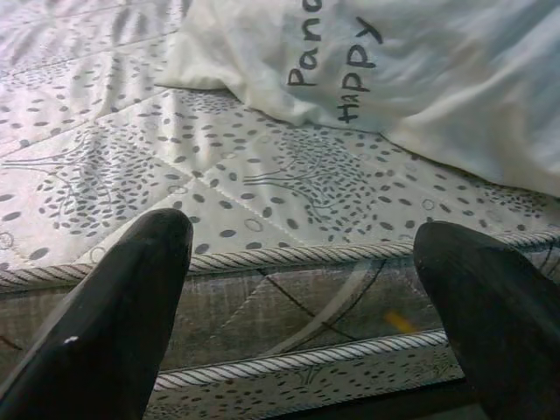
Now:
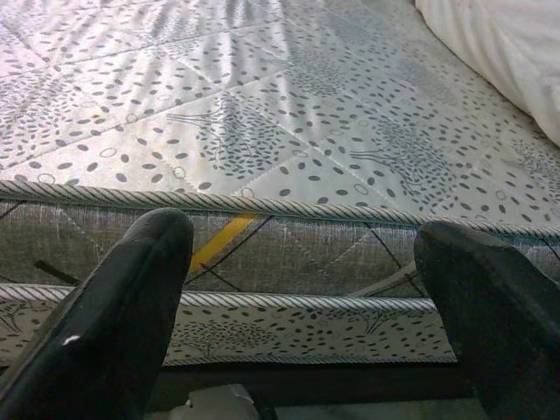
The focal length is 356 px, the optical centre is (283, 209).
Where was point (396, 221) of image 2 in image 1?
[297, 262]
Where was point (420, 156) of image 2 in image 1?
[331, 170]
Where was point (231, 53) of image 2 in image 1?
[109, 75]
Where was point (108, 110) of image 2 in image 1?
out of view
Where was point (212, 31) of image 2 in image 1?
[90, 52]
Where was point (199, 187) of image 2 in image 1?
[31, 257]
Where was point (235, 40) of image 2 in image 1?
[118, 59]
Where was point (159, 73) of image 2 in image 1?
[7, 110]
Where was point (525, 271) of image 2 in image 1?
on the gripper
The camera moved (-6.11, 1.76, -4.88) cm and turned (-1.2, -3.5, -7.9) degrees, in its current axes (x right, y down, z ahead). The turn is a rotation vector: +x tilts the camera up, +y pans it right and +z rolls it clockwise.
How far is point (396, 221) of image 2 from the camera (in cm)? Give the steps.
Same point in image 1: (297, 262)
Lens distortion: small
With the camera's turn undone = (297, 262) rotated by (1.2, 3.5, 7.9) degrees = (312, 258)
Disparity in x = 312 - 396 = -84 px
Pixels from centre = 312 - 283 = 29 px
Depth = (focal length * move right - pixels from centre * move ahead) / disparity = (356 * (-6.11) - 29 * (-4.88)) / (-84) = (-2175.16 - (-141.52)) / (-84) = -2033.64 / (-84) = 24.2 cm
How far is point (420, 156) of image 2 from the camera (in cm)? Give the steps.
Same point in image 1: (331, 170)
Lens distortion: small
With the camera's turn undone = (331, 170) rotated by (1.2, 3.5, 7.9) degrees = (359, 171)
Disparity in x = 359 - 420 = -61 px
Pixels from centre = 359 - 283 = 76 px
Depth = (focal length * move right - pixels from centre * move ahead) / disparity = (356 * (-6.11) - 76 * (-4.88)) / (-61) = (-2175.16 - (-370.88)) / (-61) = -1804.28 / (-61) = 29.6 cm
